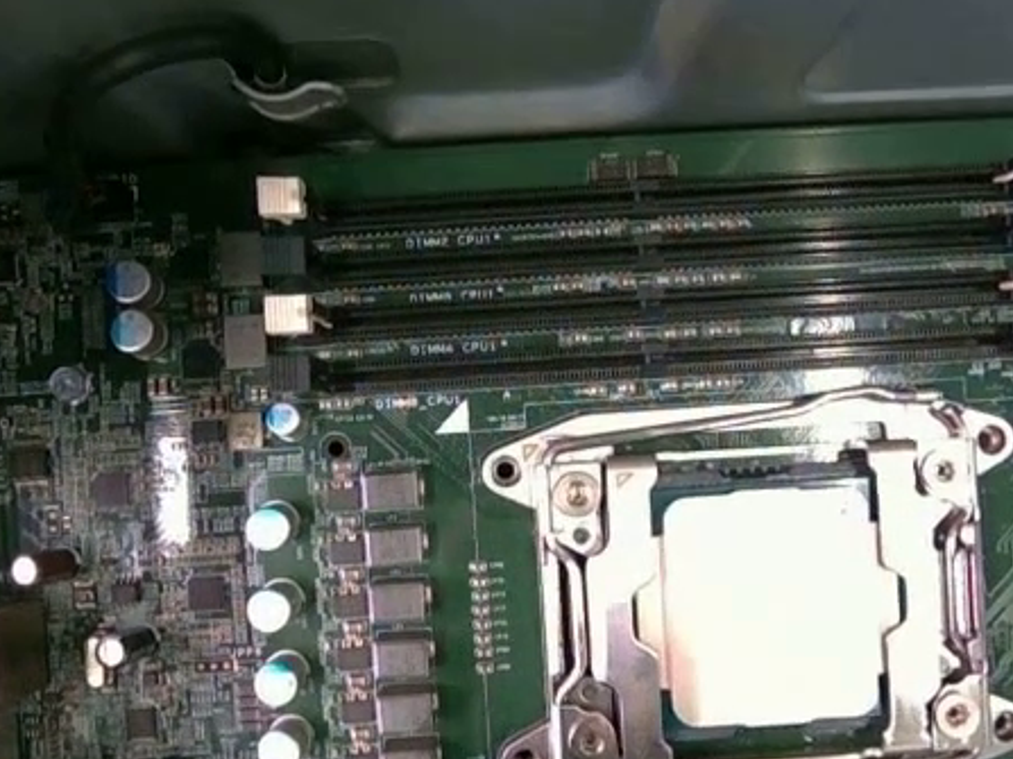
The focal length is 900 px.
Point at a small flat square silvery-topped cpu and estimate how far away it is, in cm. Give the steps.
Pixel: (769, 606)
Edges: (763, 487), (789, 724)
Apparent size = sqrt((789 - 763)^2 + (724 - 487)^2) = 238 px
Physical size ≈ 4.4 cm
Depth = focal length * physical size / apparent size = 900 * 4.4 / 238 = 16.6 cm
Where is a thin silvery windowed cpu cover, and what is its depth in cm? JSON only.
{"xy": [916, 587], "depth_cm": 16.6}
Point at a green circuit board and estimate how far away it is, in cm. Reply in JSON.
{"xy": [472, 646], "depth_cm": 17.1}
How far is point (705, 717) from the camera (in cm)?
16.5
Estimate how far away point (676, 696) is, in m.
0.165
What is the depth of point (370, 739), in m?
0.170
